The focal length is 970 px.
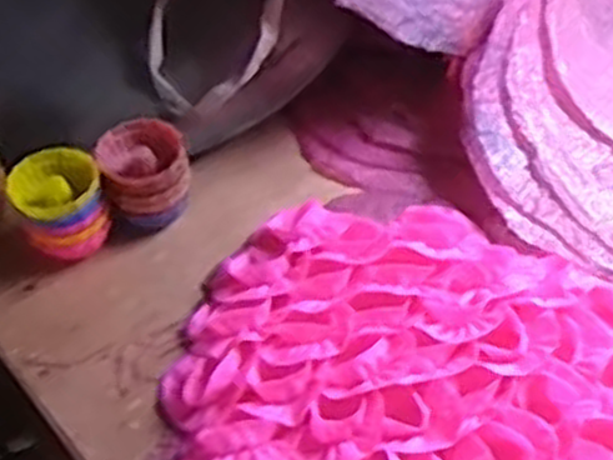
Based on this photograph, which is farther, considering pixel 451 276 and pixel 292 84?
pixel 292 84

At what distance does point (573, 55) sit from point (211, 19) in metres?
0.32

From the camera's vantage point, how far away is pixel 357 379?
626 mm

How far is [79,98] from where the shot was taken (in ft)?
2.62

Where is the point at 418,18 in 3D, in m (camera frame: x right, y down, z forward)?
(0.088, -0.163, 0.761)

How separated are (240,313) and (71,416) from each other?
0.426ft

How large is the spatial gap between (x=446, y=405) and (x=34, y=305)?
31.2 cm

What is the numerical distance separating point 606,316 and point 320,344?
19.8cm

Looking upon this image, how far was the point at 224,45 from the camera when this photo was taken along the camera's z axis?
889 mm

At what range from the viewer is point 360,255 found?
701 mm

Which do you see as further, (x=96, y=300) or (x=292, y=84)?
(x=292, y=84)

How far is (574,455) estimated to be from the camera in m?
0.58

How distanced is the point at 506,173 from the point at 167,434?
0.32 m

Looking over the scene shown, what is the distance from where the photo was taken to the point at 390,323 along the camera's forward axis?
0.65 metres

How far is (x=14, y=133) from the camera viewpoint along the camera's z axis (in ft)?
2.67

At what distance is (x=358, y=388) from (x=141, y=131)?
0.27 m

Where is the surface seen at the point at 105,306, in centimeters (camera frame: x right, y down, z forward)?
(-14.5, 5.7, 71.7)

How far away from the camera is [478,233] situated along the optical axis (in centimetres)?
72.3

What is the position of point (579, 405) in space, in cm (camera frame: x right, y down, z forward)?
(17.5, 11.2, 60.3)

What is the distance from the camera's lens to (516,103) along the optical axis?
773 mm
